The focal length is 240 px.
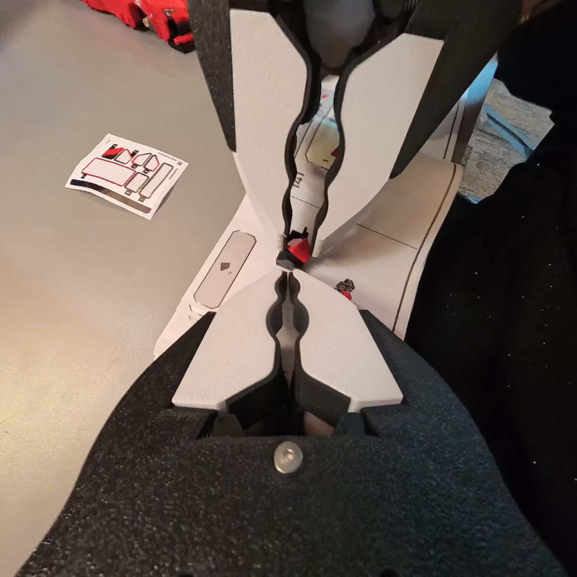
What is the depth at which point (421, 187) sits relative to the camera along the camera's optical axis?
16.0cm

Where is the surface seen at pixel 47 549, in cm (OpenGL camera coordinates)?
(-4.2, -4.5, -4.2)

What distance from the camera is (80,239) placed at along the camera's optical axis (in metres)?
0.154

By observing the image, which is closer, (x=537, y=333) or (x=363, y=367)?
(x=363, y=367)

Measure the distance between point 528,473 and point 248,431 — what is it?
0.552 feet

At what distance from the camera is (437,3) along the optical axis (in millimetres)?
68

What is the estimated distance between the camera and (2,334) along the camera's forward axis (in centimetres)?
13.3

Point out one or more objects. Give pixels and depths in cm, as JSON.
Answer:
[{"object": "red lego model", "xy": [150, 15], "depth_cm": 19.7}, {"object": "sticker sheet", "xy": [124, 175], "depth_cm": 16.9}, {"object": "open instruction booklet", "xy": [225, 271], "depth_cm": 15.3}]

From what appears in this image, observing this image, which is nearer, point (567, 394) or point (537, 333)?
point (567, 394)

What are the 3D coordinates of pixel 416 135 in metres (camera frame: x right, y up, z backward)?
(0.047, 0.056, -0.089)

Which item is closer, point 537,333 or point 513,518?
point 513,518

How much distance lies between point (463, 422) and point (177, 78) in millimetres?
289

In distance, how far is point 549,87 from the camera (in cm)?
20.2

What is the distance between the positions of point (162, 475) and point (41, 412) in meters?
0.130

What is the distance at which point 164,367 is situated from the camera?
0.074 m

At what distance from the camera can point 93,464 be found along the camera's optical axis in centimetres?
5.2

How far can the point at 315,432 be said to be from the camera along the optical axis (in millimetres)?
128

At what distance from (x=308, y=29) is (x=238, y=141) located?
49mm
